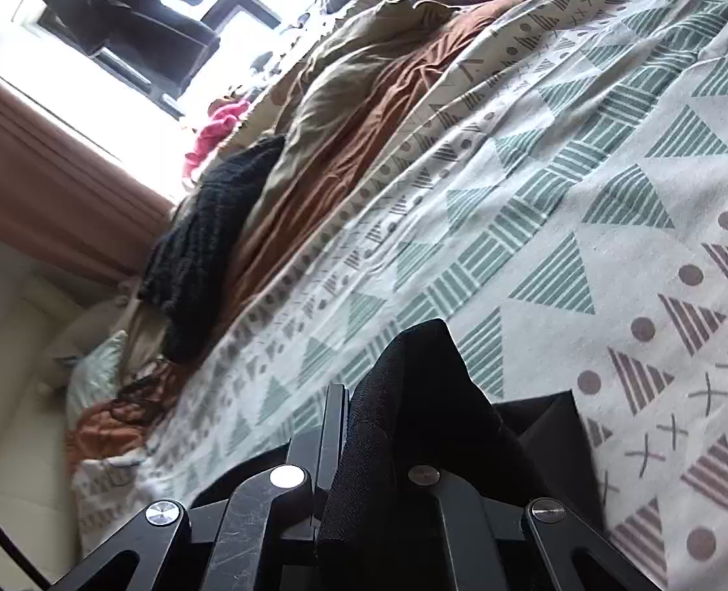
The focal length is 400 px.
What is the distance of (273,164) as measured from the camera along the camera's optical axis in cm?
90.3

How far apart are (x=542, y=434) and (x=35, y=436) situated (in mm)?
1543

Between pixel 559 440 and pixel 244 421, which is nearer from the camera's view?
pixel 559 440

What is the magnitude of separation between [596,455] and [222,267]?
75.5 cm

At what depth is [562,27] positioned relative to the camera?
15.95 inches

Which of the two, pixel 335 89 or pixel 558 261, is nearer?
pixel 558 261

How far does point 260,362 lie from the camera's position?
565 millimetres

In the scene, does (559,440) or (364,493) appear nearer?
(364,493)

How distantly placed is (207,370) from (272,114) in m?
1.007

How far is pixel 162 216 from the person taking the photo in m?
1.385

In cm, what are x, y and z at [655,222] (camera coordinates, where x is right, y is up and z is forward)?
(19.1, 4.7, 21.1)

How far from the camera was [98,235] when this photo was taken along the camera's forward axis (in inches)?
54.90

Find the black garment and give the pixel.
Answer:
(423, 367)

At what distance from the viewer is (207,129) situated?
1.453 m

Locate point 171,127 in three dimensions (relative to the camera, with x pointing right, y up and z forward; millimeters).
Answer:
(-1131, 996, 2039)

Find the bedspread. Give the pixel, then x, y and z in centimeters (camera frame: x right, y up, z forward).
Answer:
(639,184), at (19.7, 7.8, 23.0)

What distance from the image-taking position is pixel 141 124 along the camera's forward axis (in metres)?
1.890

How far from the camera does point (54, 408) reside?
1116 millimetres

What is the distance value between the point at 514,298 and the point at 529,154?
6.16 inches
